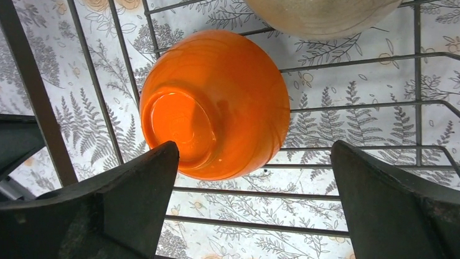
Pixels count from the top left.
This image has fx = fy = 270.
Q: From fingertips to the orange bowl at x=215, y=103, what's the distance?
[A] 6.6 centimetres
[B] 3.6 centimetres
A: [B]
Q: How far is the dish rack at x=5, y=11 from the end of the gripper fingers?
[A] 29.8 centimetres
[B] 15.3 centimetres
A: [B]
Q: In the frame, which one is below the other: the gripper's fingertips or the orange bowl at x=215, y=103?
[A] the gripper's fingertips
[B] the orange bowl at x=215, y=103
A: [A]
